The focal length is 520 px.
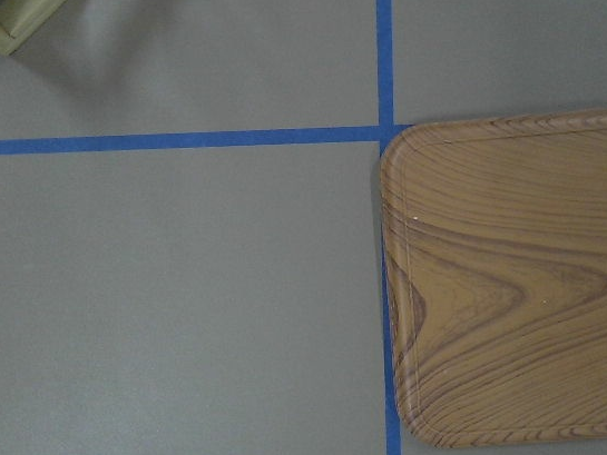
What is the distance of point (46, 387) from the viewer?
36.7 cm

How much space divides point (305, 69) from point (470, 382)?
9.12 inches

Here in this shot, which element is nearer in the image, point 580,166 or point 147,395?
point 580,166

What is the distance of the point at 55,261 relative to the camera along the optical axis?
362mm

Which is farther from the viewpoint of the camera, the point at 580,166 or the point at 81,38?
the point at 81,38

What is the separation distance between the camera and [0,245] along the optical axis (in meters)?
0.364

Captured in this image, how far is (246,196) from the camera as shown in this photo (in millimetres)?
351

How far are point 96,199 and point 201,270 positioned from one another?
3.39 inches

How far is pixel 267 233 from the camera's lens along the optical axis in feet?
1.154

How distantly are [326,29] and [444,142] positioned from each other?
0.353ft

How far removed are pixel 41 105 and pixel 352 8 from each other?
218 mm

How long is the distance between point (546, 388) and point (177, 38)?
333 mm

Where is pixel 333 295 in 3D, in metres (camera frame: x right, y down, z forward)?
(0.020, 0.046, 0.351)

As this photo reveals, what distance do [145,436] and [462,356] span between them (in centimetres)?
22.6

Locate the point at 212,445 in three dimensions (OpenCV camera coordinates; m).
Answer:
(-0.064, 0.153, 0.361)

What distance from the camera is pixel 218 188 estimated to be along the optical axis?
0.352 m

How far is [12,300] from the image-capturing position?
1.199 ft

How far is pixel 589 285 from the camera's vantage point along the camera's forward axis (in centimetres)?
32.8

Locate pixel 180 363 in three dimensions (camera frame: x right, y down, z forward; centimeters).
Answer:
(-8.5, 9.4, 36.0)

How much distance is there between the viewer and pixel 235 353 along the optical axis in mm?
357
